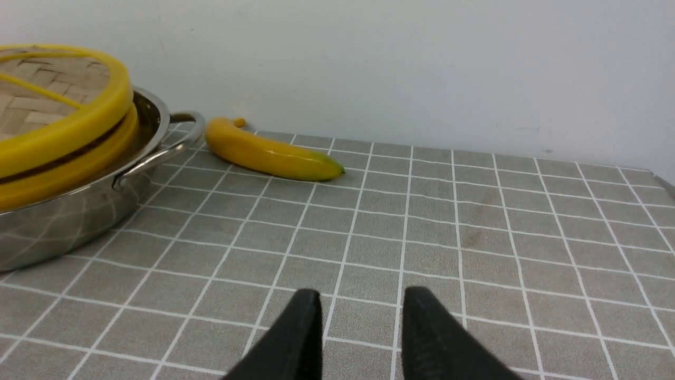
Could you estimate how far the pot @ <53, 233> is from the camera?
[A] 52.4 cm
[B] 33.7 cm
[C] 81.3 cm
[B]
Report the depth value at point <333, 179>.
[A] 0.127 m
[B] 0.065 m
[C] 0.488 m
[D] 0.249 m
[C]
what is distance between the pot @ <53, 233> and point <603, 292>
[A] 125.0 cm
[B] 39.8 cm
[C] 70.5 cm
[B]
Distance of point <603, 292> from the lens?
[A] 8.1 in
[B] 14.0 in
[B]
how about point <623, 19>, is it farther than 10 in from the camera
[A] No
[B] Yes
[B]
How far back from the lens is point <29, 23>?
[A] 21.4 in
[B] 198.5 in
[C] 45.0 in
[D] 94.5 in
[A]
